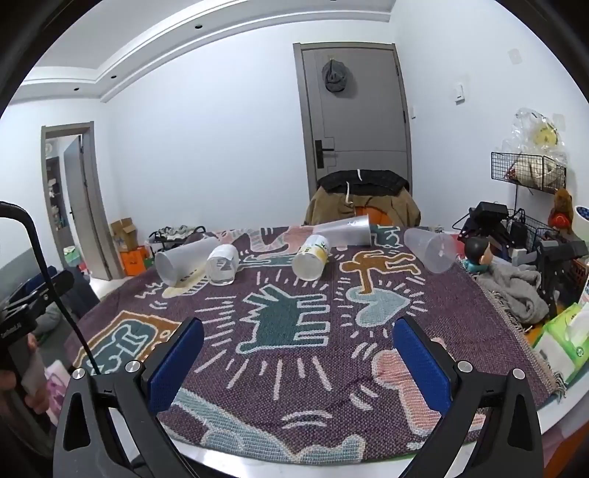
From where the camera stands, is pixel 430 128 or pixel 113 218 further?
pixel 113 218

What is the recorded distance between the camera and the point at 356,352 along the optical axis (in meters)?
0.253

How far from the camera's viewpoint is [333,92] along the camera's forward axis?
1.453 m

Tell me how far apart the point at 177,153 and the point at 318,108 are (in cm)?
133.5

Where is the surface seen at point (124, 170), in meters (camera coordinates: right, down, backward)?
(-1.967, -0.929, -1.880)

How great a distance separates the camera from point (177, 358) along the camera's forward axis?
0.250ft

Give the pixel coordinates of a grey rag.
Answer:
[515, 291]

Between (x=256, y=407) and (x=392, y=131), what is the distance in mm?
1929

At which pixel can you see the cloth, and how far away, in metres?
[287,371], 0.245 metres

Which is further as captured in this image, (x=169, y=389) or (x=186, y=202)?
(x=186, y=202)

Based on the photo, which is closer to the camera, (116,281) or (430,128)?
(430,128)

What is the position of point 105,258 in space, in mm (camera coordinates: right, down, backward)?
(-2456, 69, -2123)

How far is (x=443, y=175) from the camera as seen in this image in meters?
1.104

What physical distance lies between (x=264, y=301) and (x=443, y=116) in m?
1.358

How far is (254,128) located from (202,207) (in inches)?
34.22

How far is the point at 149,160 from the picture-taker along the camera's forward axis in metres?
1.823

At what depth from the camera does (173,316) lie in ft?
1.173

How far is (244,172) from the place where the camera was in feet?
5.941

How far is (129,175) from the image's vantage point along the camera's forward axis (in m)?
1.899
